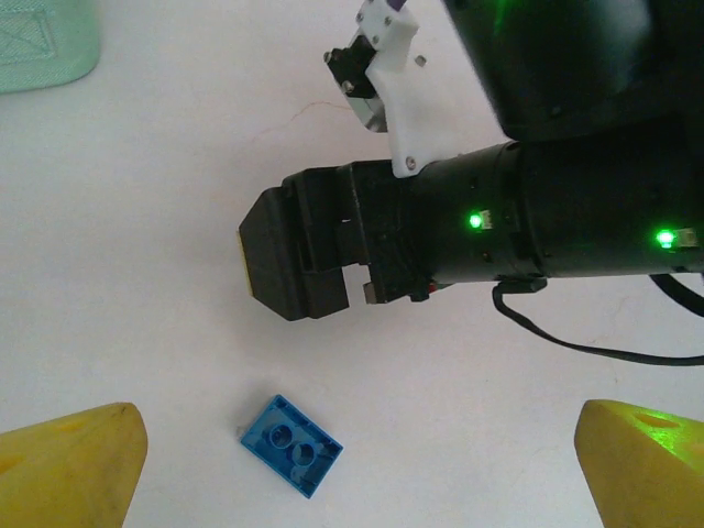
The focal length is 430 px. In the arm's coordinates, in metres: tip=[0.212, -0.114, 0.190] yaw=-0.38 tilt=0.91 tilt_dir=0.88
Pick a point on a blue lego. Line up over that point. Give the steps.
Blue lego: at (284, 439)
Where the gripper would land: (253, 437)
Gap right in the image ≈ 0.017 m
Gap up in the image ≈ -0.001 m
Image right, in the arm's axes = (cos(yaw), sin(yaw)) = (cos(-0.38), sin(-0.38)) = (0.929, -0.371)
Image up, in the arm's axes = (-sin(yaw), cos(yaw)) = (0.371, 0.929)
Move = gap right × image right + gap up × image up = 0.017 × (0.929, -0.371) + (-0.001) × (0.371, 0.929) = (0.015, -0.007) m
Target = tip + move = (0.212, -0.114) + (0.015, -0.007) = (0.227, -0.121) m
Distance to move = √(0.015² + (-0.007)²) = 0.017 m
Lined up before the move (within 0.02 m)? 0.017 < 0.02, so yes
